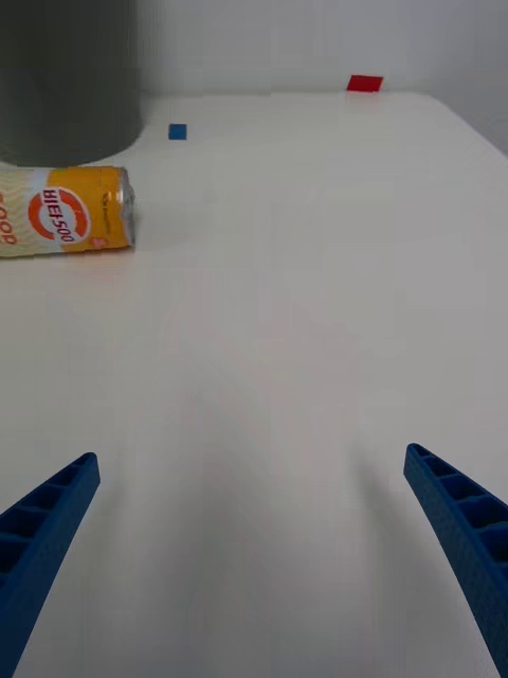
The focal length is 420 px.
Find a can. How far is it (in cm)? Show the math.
Pixel: (67, 222)
Edges: (67, 167), (67, 253)
Apparent size = 253 − 167 = 86 px
Physical size ≈ 5.4 cm
Depth = focal length × physical size ÷ apparent size = 420 × 5.4 ÷ 86 = 26.4 cm
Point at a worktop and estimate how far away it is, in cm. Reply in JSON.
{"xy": [316, 318], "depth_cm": 25.9}
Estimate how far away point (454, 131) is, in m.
0.461
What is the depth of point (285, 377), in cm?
22.9
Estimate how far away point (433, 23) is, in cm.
48.5
